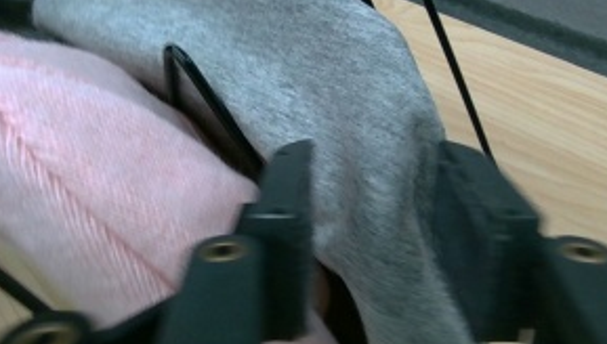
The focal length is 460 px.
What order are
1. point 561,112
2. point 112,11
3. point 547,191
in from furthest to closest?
point 561,112, point 547,191, point 112,11

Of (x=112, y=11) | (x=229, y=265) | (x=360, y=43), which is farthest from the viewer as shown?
(x=112, y=11)

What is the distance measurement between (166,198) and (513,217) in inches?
2.68

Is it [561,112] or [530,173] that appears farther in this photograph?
[561,112]

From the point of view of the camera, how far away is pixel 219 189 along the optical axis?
0.09 m

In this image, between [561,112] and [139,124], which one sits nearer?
[139,124]

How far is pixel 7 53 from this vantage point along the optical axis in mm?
105

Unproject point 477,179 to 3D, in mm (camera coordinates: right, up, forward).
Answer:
(33, -1, 85)

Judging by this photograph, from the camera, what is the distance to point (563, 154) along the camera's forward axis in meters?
0.29

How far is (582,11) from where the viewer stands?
120.3cm

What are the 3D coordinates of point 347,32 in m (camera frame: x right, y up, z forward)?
(0.012, 0.037, 0.117)

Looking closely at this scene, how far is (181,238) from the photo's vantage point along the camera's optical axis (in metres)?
0.09

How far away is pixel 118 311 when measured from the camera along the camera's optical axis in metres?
0.08

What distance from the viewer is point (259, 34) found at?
0.13 metres

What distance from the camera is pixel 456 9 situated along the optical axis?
129.3 centimetres

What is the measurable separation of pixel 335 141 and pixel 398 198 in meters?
0.02

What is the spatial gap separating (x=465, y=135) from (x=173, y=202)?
25.3 cm

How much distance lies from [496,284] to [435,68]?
302mm

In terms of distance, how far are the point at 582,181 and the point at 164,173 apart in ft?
0.87

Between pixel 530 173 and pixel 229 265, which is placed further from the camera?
pixel 530 173

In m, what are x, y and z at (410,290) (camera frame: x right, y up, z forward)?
(0.025, -0.027, 0.106)

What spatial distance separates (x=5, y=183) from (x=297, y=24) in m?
0.08

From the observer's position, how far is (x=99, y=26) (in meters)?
0.15
